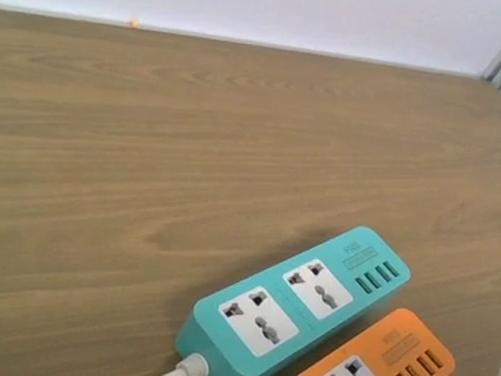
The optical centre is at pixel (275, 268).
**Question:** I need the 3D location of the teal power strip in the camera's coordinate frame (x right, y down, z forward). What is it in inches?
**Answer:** [0.5, 0.8, 12.4]

